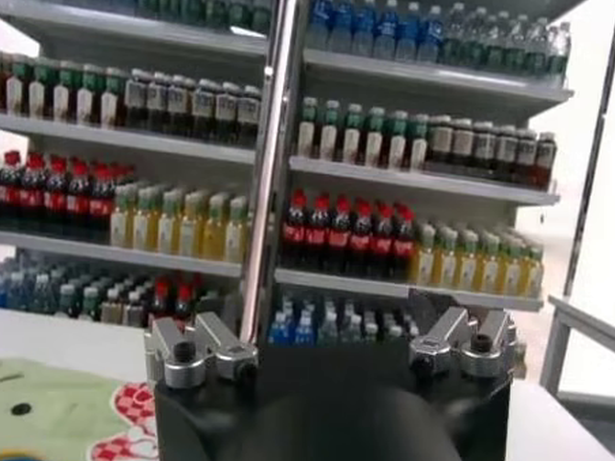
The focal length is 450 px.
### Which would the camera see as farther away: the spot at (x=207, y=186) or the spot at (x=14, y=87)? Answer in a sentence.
When the spot at (x=207, y=186) and the spot at (x=14, y=87) are compared by camera distance, the farther is the spot at (x=207, y=186).

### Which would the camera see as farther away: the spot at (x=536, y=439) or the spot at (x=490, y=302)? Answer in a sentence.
When the spot at (x=536, y=439) and the spot at (x=490, y=302) are compared by camera distance, the farther is the spot at (x=490, y=302).

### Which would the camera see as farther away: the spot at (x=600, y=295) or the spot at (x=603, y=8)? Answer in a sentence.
When the spot at (x=600, y=295) and the spot at (x=603, y=8) are compared by camera distance, the farther is the spot at (x=600, y=295).

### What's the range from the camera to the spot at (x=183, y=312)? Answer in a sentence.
The spot at (x=183, y=312) has a depth from the camera of 1.46 meters.

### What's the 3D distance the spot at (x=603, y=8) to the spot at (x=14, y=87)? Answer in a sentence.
The Euclidean distance from the spot at (x=603, y=8) to the spot at (x=14, y=87) measures 1.94 meters.

